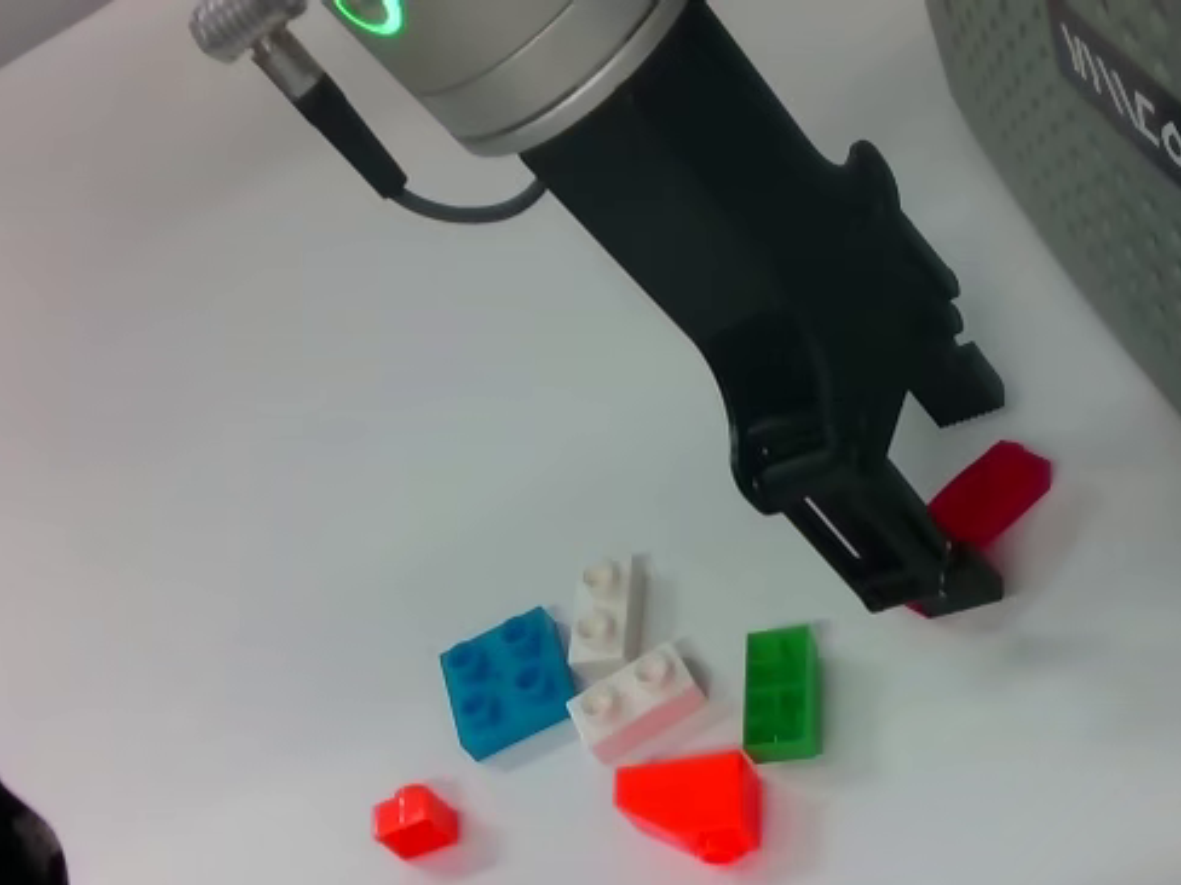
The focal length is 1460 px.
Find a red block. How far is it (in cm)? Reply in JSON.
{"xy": [412, 823], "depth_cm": 35.7}
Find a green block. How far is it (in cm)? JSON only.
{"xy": [782, 654], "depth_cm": 35.1}
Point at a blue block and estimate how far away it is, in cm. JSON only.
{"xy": [509, 678], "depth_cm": 37.7}
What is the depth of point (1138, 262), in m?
0.32
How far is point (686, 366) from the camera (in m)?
0.43
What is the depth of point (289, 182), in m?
0.55
